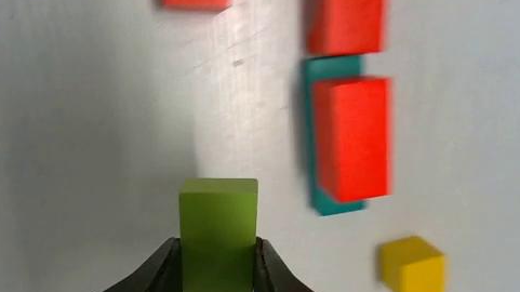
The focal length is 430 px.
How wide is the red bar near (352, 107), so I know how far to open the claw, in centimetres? About 3.1 cm across.
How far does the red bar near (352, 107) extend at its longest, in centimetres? I'd guess 5.1 cm.
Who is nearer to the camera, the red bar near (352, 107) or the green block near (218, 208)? The green block, it seems.
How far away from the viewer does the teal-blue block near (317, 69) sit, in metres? Close to 0.187 m.
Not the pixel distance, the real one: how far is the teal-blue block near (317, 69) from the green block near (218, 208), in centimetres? Looks like 9.2 cm.
